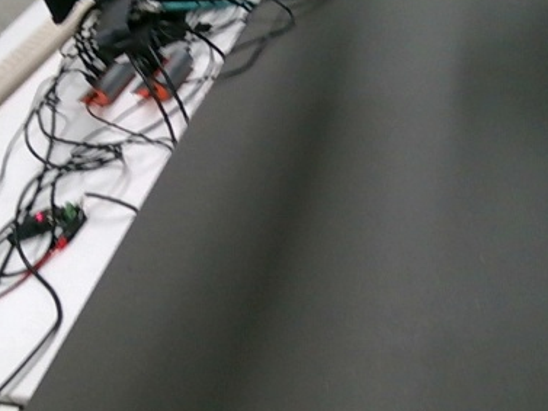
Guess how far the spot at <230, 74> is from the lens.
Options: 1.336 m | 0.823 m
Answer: 0.823 m
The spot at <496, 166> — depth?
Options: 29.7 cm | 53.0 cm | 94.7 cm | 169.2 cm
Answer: 53.0 cm
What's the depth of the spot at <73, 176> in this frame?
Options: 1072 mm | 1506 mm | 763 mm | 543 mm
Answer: 763 mm
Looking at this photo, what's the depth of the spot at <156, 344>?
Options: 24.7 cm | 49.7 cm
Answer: 49.7 cm
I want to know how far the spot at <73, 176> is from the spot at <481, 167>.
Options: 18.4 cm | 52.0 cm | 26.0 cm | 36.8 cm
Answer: 52.0 cm
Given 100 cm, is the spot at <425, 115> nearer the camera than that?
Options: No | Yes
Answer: Yes
